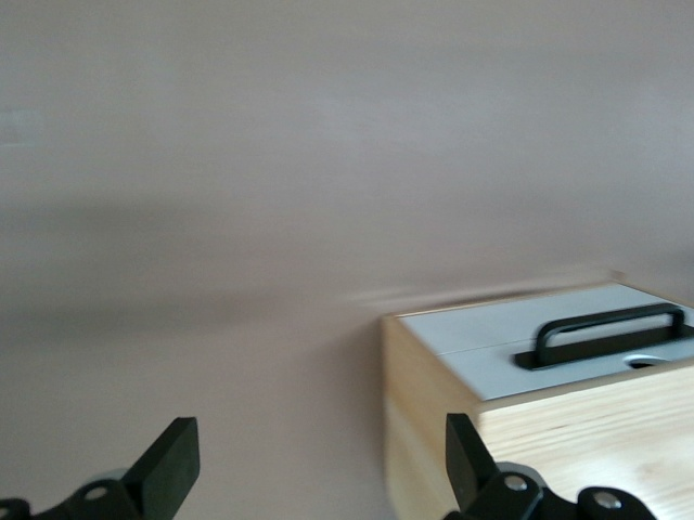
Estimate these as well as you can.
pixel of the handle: (x=607, y=334)
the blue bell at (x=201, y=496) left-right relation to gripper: blue bell not visible
